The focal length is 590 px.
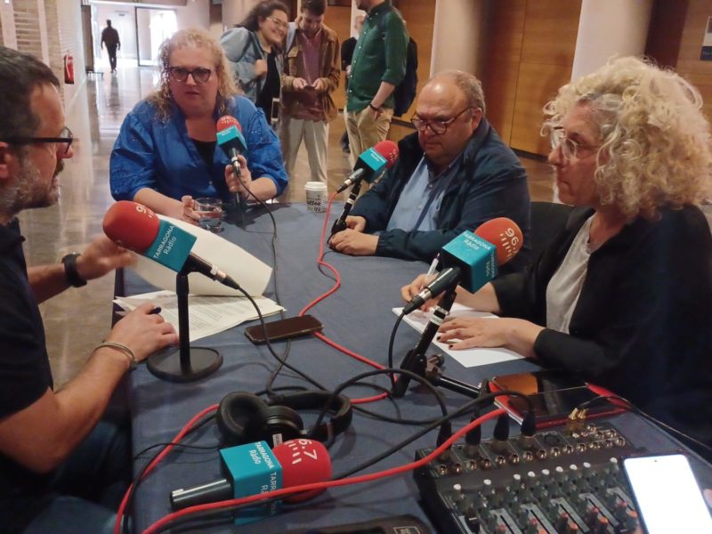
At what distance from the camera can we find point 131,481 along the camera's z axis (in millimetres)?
925

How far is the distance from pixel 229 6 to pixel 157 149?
11251mm

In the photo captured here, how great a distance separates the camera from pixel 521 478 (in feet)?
2.62

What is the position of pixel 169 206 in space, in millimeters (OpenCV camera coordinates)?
(-659, -215, 2074)

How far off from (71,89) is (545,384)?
11445mm

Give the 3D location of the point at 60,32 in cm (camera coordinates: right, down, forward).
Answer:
(-434, -344, 860)

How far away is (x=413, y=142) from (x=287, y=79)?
2173mm

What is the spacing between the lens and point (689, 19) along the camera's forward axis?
18.4 ft

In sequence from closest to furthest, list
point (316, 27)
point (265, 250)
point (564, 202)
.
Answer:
point (564, 202), point (265, 250), point (316, 27)

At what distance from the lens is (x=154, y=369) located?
45.1 inches

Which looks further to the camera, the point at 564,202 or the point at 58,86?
the point at 564,202

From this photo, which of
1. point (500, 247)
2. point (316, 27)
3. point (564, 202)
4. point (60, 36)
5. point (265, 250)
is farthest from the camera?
point (60, 36)

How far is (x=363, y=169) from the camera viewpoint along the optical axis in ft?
6.48

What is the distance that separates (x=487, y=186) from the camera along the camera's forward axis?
6.43 feet

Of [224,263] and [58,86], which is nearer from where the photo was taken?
[58,86]

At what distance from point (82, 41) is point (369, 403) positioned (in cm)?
1627

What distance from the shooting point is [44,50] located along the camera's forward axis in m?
6.71

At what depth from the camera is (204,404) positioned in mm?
1063

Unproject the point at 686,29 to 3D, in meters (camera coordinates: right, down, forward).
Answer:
(3.17, -2.28, 5.63)

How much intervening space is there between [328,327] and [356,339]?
0.09m

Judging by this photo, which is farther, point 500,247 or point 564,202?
point 564,202

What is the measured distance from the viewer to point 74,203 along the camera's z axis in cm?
477

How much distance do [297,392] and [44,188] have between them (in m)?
0.60
